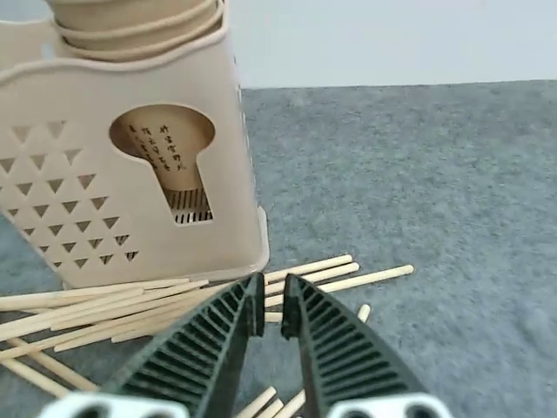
The camera sees the spot at pixel (x=69, y=64) at a depth of 0.156 meters.
Comparing how far the spot at pixel (x=46, y=244) and the spot at pixel (x=153, y=101) are from the camera, the nearer is the spot at pixel (x=153, y=101).
The spot at pixel (x=459, y=286) has a depth from the camera of 0.248 meters.
